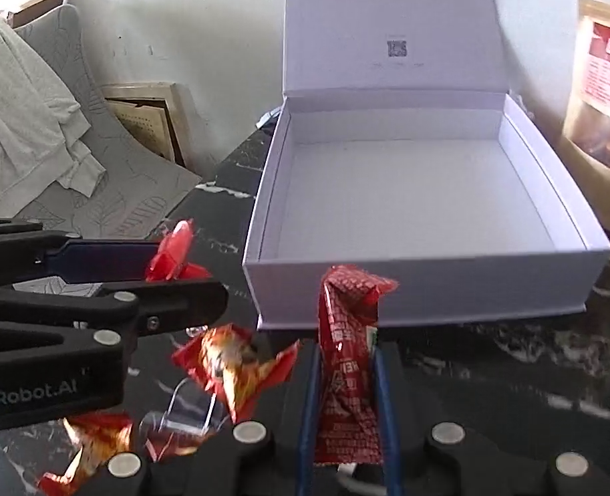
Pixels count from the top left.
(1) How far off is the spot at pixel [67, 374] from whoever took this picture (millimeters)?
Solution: That's 79 millimeters.
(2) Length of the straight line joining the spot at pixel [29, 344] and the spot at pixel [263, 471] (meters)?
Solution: ~0.062 meters
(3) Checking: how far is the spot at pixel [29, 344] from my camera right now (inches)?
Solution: Roughly 3.2 inches from the viewpoint.
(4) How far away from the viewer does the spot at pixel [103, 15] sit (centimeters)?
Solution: Approximately 81.8 centimeters.
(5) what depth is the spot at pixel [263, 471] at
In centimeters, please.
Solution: Looks like 7.2 centimeters.
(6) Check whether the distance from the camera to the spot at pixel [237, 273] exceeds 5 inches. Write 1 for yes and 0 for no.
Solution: 1
